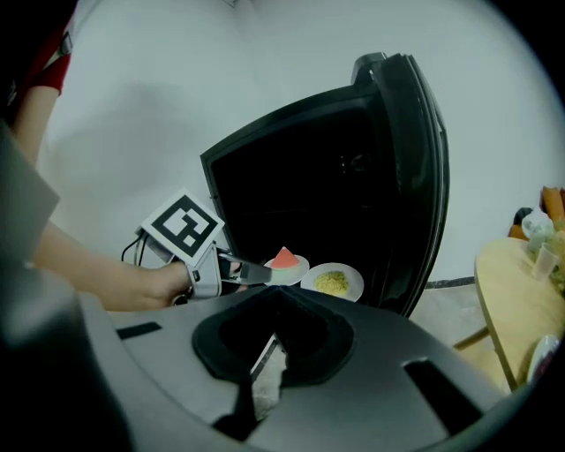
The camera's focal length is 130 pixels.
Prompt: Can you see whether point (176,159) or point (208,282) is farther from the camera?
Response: point (176,159)

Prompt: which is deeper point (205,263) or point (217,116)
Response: point (217,116)

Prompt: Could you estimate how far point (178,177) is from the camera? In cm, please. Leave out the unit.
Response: 31.8

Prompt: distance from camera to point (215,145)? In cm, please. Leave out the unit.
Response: 24.8

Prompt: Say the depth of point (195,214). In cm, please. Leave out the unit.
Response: 13.1

